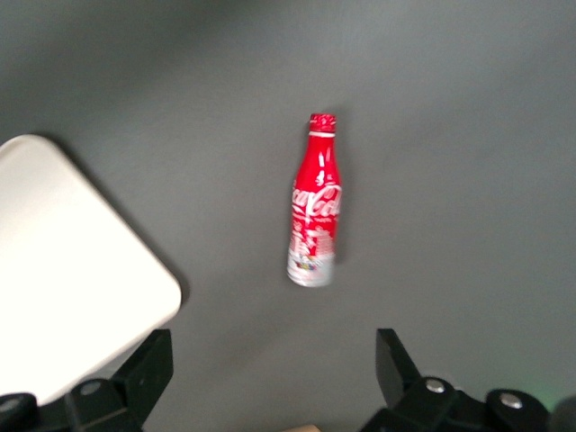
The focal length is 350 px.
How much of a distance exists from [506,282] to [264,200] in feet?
1.06

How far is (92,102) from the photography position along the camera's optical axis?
0.36 m

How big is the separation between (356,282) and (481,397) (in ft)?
0.86

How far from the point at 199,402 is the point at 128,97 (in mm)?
393

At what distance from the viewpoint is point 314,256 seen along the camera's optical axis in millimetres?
372

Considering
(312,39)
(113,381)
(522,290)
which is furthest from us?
(522,290)

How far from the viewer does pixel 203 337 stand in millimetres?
437

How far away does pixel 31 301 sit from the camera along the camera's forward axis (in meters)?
0.41

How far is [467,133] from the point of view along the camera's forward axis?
15.08 inches

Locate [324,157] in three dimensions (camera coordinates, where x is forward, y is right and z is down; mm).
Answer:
(345, 32, -59)

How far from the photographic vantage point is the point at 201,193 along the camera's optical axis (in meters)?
0.39

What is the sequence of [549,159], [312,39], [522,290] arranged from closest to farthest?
1. [312,39]
2. [549,159]
3. [522,290]

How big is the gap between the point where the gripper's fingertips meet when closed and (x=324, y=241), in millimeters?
218

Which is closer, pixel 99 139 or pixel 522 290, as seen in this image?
pixel 99 139

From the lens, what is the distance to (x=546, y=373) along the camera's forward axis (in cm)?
48.1

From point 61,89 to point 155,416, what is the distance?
1.386 ft

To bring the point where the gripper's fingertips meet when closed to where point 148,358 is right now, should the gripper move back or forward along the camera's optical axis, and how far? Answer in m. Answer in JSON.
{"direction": "back", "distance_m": 0.035}

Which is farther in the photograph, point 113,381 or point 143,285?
point 143,285

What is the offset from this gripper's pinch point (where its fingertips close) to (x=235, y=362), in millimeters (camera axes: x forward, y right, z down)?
(295, -64, 137)

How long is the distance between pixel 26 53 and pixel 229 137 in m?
0.21

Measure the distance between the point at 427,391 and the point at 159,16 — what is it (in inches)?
15.12

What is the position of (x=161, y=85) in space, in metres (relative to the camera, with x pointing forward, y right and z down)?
(0.355, -0.134, -0.136)

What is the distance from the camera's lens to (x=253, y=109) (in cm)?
36.6

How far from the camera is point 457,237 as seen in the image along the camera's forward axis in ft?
1.37

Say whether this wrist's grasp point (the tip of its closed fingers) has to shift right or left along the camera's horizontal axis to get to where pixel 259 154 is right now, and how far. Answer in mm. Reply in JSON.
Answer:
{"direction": "left", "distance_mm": 26}

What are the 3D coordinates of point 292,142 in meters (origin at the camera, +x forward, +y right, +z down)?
(0.378, 0.000, -0.080)
